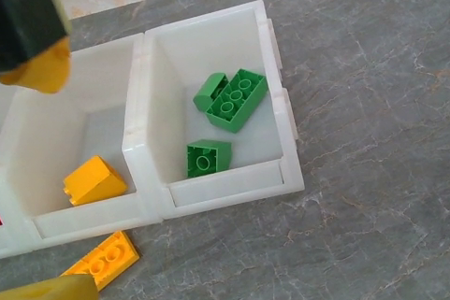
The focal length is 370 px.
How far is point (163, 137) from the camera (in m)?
0.310
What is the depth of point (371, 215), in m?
0.296
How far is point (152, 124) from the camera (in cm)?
29.7
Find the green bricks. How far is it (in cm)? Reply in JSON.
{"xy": [227, 98], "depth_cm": 36.9}
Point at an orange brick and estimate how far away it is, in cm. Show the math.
Pixel: (94, 179)
Edge pixels: (70, 201), (115, 170)
Span in the image = √((115 - 70)² + (201 - 170)²) = 55 px
Physical span ≈ 4.6 cm
Distance = focal length · physical span / span in the image = 370 · 4.6 / 55 = 30.9 cm
